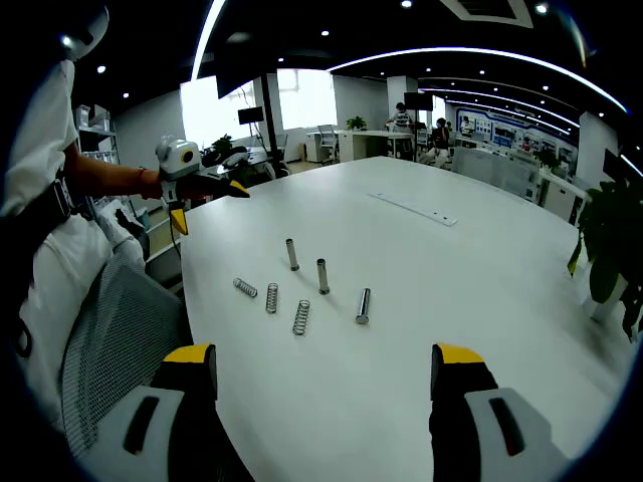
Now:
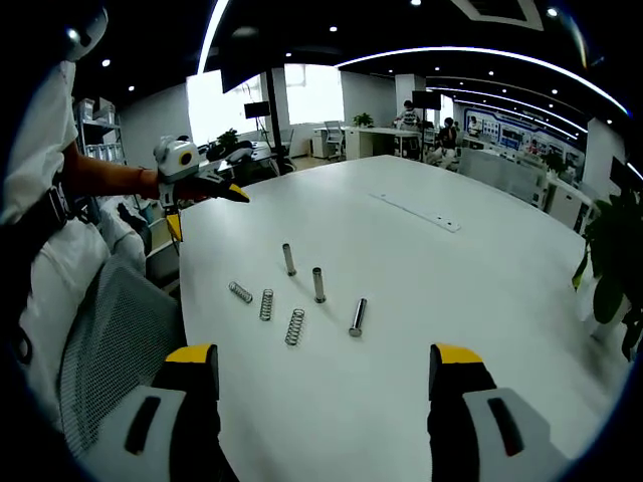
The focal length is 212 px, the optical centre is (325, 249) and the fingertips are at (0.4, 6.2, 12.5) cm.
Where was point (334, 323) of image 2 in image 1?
[339, 313]
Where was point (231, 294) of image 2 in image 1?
[236, 290]
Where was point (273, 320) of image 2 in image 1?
[279, 313]
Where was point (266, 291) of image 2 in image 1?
[271, 285]
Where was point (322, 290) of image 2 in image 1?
[325, 282]
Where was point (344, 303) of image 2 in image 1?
[347, 295]
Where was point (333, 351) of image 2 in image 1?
[337, 343]
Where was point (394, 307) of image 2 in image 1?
[397, 297]
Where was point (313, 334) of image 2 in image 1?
[320, 325]
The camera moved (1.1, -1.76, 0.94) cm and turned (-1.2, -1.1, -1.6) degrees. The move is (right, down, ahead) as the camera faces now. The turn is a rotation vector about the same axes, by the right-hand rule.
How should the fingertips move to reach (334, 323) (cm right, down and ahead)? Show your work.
Match in image 1: (339, 313)
Lens distortion: too large to triangulate
Estimated depth ≈ 27.2 cm
Right of the camera ≈ 1.2 cm
Down from the camera ≈ 10.0 cm
From the fingertips = (right, down, depth) - fingertips = (1.2, 10.0, 27.2) - (0.4, 6.2, 12.5) = (0.8, 3.8, 14.7) cm
Between the fingers? no
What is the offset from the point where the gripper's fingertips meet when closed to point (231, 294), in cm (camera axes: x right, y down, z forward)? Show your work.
Match in image 1: (236, 290)
Lens distortion: too large to triangulate
Estimated depth ≈ 32.4 cm
Right of the camera ≈ -15.6 cm
Down from the camera ≈ 7.6 cm
From the fingertips = (right, down, depth) - fingertips = (-15.6, 7.6, 32.4) - (0.4, 6.2, 12.5) = (-16.0, 1.4, 19.9) cm
Between the fingers? no
